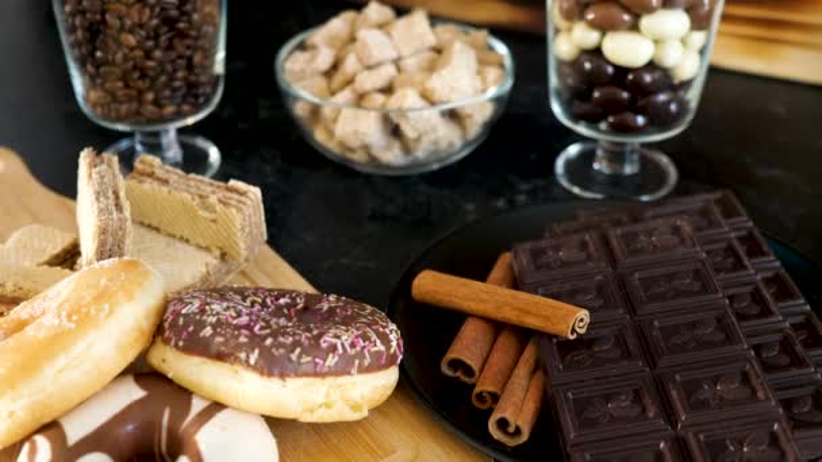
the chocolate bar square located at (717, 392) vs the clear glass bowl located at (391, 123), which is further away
The clear glass bowl.
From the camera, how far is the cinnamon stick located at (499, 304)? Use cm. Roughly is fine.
59 cm.
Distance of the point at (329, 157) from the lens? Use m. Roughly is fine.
0.74 m.
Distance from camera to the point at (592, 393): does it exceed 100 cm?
No.
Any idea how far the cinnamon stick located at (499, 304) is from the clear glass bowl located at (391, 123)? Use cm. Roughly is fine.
15 cm.
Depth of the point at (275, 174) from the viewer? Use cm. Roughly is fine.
74 cm.
